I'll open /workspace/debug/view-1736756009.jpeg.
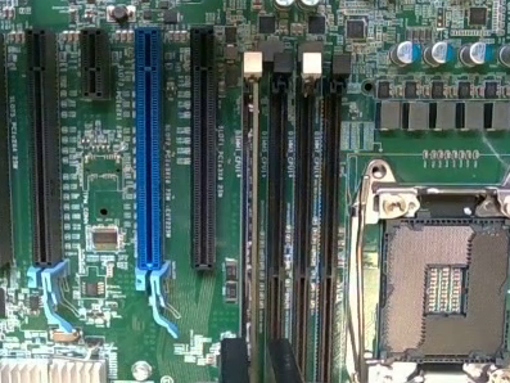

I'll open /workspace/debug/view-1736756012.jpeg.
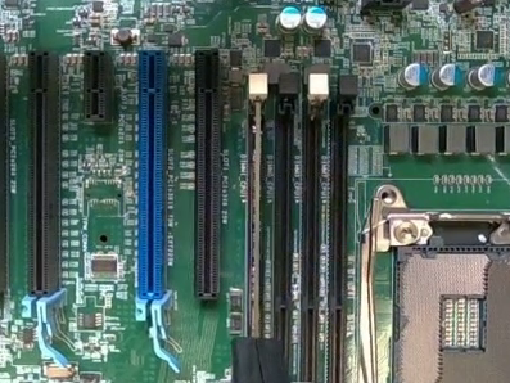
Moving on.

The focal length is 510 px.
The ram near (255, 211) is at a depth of 19.1 centimeters.
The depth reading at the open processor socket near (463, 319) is 19.8 centimeters.
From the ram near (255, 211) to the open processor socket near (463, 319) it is 8.8 centimeters.
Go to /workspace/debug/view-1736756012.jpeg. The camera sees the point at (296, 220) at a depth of 19.3 centimeters.
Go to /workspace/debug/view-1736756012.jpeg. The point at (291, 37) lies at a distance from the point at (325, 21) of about 1.5 centimeters.
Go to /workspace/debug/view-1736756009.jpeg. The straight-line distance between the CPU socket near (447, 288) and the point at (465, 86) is 7.9 centimeters.
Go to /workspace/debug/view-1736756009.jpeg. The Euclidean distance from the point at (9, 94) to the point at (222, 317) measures 12.2 centimeters.
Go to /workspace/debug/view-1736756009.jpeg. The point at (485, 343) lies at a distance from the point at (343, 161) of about 9.4 centimeters.
